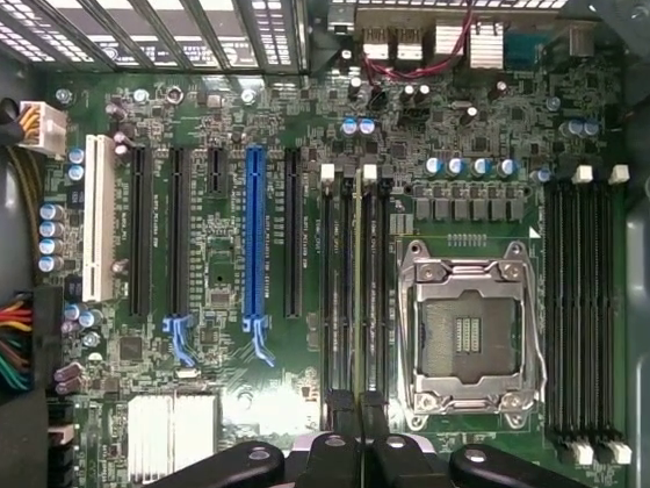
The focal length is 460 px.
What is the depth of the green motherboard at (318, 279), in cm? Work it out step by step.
Physical span ≈ 30.6 cm
Endpoints: (64, 284), (623, 275)
Span in the image = √((623 - 64)² + (284 - 275)²) = 559 px
Distance from the camera = focal length · physical span / span in the image = 460 · 30.6 / 559 = 25.2 cm
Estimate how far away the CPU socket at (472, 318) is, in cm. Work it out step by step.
Physical span ≈ 8.3 cm
Endpoints: (472, 258), (472, 413)
Span in the image = 413 - 258 = 155 px
Distance from the camera = focal length · physical span / span in the image = 460 · 8.3 / 155 = 24.6 cm
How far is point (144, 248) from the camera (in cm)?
24.4
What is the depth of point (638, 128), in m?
0.247
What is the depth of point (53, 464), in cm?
23.4
